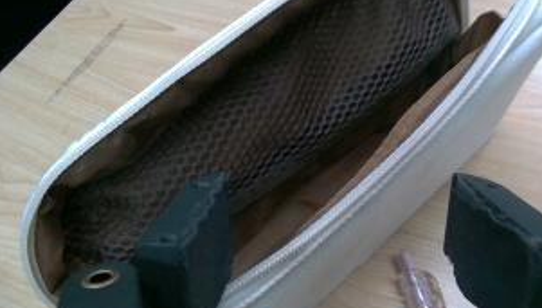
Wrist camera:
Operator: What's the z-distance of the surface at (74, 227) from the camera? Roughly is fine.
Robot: about 14 cm
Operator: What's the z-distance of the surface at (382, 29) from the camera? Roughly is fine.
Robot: about 16 cm
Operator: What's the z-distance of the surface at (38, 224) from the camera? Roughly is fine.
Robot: about 12 cm
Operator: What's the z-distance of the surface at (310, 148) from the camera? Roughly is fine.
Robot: about 16 cm
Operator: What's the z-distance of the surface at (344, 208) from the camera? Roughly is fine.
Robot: about 12 cm
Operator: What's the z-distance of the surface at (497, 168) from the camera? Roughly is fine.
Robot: about 19 cm
